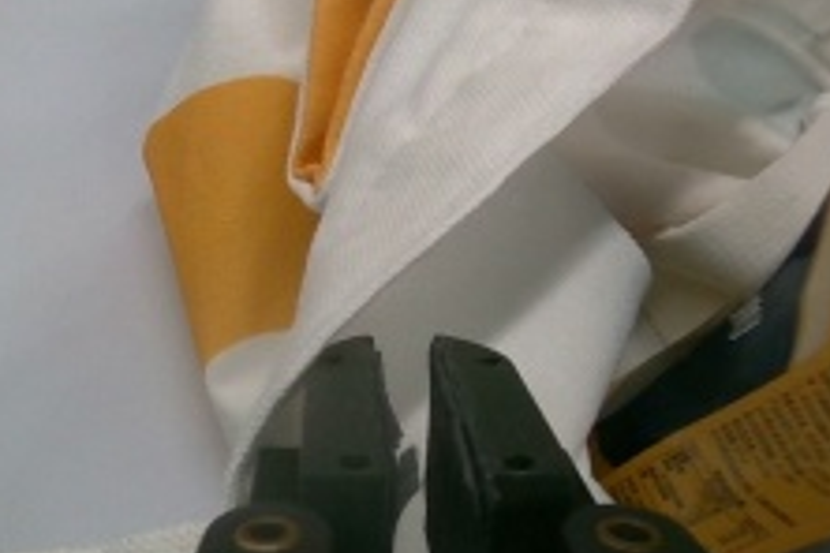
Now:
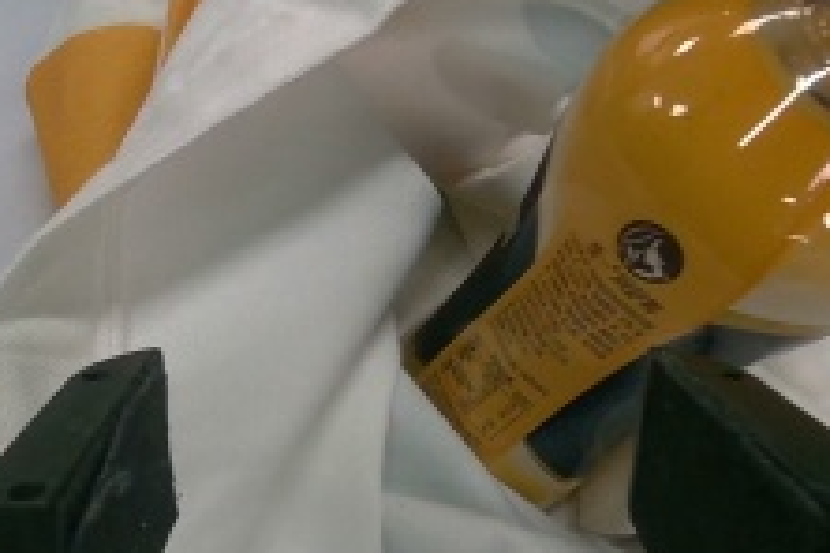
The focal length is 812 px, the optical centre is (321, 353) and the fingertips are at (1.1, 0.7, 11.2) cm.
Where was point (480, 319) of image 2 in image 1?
[698, 425]
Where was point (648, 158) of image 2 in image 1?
out of view
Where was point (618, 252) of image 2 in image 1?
out of view
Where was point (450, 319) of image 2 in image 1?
[650, 417]
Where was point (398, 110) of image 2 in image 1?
[582, 160]
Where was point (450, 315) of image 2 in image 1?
[649, 412]
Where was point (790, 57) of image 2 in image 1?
out of view
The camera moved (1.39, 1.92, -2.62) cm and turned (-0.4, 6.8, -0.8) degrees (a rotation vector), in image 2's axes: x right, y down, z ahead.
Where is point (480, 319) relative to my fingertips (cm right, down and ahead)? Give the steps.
In image 1: (698, 425)
Lens distortion: small
Corrected for the turn = (698, 425) rotated by (0.4, -6.8, 0.8) degrees = (585, 420)
Shift in x = 585 − 480 = 105 px
Pixels from centre = 585 − 321 = 264 px
Depth = (focal length × move right − pixels from centre × move ahead) ÷ shift = (812 × 1.39 − 264 × (-2.62)) ÷ 105 = (1128.68 − (-691.68)) ÷ 105 = 1820.36 ÷ 105 = 17.3 cm
Right of the camera = (x − centre x) × depth ÷ focal length = (480 − 321) × 17.3 ÷ 812 = 3.4 cm
Down from the camera = (y − centre y) × depth ÷ focal length = (319 − 353) × 17.3 ÷ 812 = -0.7 cm
From the fingertips = (right, down, depth) − fingertips = (3.4, -0.7, 17.3) − (1.1, 0.7, 11.2) = (2.3, -1.4, 6.1) cm
If I closed now, would that point be between the fingertips? no
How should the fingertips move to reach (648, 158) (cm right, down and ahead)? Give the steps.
In image 1: out of view, so can't triangulate
Depth by eye ≈ 11.6 cm
Right of the camera = (x − centre x) × depth ÷ focal length = (648 − 321) × 11.6 ÷ 812 = 4.7 cm
Down from the camera = (y − centre y) × depth ÷ focal length = (158 − 353) × 11.6 ÷ 812 = -2.8 cm
From the fingertips = (right, down, depth) − fingertips = (4.7, -2.8, 11.6) − (1.1, 0.7, 11.2) = (3.6, -3.5, 0.4) cm
If I closed now, would that point be between the fingertips? no
